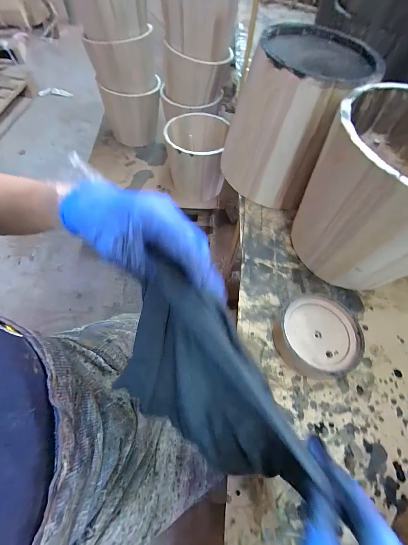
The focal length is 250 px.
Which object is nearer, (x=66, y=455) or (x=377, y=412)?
(x=66, y=455)

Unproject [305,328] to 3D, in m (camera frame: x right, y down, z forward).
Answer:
(0.139, 0.076, 0.340)

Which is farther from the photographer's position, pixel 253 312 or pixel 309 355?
pixel 253 312

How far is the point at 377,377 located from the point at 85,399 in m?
0.37

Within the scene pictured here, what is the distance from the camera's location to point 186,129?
2.801ft

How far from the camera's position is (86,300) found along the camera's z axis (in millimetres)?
1097

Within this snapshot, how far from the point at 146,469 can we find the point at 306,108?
0.59 meters

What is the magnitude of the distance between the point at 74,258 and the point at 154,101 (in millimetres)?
759

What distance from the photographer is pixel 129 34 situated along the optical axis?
0.74m

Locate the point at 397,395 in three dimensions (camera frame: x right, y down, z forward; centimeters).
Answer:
(24.7, 15.6, 31.8)

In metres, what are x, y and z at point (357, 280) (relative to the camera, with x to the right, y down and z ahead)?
(0.225, 0.012, 0.367)

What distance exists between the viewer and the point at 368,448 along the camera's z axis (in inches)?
11.30

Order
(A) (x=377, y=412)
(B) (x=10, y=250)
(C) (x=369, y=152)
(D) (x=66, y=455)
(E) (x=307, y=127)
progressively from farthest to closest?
(B) (x=10, y=250) > (E) (x=307, y=127) > (A) (x=377, y=412) > (C) (x=369, y=152) > (D) (x=66, y=455)

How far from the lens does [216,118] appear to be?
0.82 meters

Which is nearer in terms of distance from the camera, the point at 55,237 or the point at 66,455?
the point at 66,455

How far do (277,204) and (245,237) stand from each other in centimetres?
10.0

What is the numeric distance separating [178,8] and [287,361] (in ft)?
2.87

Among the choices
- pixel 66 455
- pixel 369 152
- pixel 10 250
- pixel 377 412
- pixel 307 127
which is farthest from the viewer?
pixel 10 250

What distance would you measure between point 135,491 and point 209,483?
169 mm

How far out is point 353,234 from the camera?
0.989ft

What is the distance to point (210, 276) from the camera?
0.584 ft

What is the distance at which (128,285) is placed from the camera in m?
1.17

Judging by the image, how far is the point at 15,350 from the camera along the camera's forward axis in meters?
0.19
